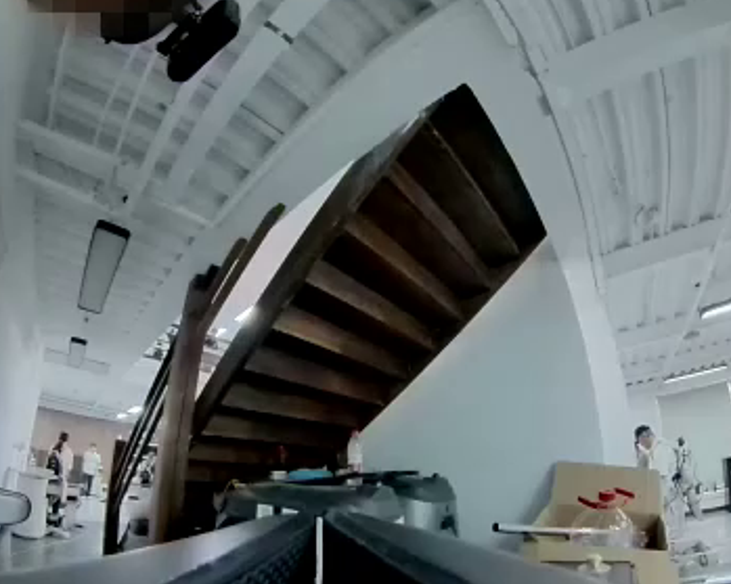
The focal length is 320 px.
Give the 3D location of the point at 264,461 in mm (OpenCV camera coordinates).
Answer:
(-712, 1206, 1963)

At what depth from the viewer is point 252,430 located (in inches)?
70.13

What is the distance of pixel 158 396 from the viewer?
76.35 inches

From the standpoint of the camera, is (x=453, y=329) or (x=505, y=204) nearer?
(x=505, y=204)

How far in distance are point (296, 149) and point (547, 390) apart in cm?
180.4

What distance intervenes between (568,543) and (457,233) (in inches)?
60.30

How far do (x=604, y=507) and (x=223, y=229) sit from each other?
214.9 centimetres

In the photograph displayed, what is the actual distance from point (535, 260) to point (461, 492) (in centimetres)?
156.1

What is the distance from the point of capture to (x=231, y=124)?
4.707 feet

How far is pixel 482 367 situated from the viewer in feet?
6.39

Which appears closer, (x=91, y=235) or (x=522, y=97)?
(x=522, y=97)

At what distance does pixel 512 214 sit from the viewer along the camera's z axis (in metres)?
1.92

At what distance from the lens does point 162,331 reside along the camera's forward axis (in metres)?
2.93

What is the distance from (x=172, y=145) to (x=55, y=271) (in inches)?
74.80

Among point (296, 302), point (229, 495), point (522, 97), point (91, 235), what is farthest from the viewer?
point (91, 235)

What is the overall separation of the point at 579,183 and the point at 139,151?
2.12 m

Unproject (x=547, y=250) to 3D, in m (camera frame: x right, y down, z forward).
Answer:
(1.203, -0.309, 2.028)

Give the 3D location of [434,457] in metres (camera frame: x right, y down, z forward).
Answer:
(0.477, 1.053, 1.862)

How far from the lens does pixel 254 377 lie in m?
1.67

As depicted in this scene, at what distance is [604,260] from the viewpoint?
2.19 metres

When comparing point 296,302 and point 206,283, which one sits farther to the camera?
point 206,283

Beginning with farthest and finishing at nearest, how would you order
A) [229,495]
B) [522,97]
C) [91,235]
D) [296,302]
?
1. [91,235]
2. [296,302]
3. [522,97]
4. [229,495]

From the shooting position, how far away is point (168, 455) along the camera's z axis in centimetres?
136.0
